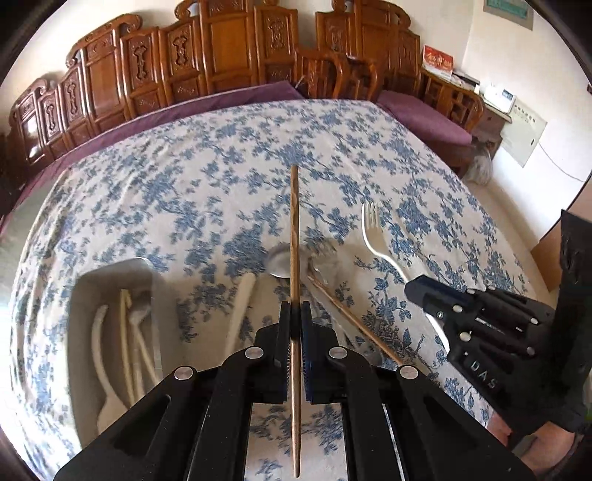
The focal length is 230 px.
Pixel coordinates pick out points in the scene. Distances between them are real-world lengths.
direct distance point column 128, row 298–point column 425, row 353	326 mm
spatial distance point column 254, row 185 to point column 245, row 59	1015 mm
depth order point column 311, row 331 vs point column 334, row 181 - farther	Point column 334, row 181
